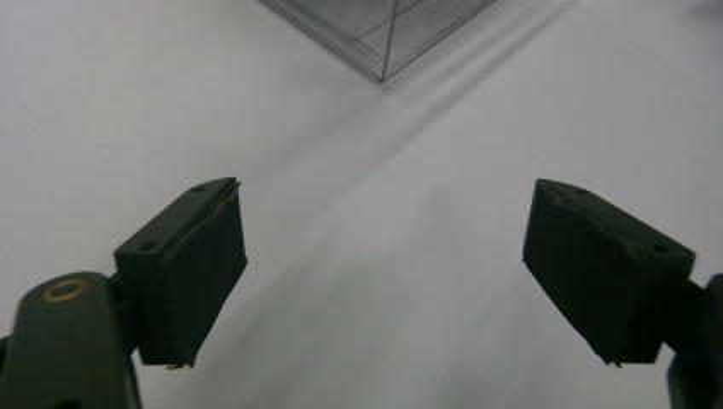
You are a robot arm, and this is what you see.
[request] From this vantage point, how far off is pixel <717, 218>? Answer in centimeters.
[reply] Approximately 15.9 cm
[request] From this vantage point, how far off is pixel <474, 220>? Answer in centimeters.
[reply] Approximately 14.9 cm
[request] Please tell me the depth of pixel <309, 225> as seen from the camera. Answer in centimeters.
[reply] Approximately 14.2 cm
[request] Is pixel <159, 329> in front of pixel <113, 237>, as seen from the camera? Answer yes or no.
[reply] Yes
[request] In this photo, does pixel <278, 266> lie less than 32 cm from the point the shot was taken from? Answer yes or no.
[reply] Yes
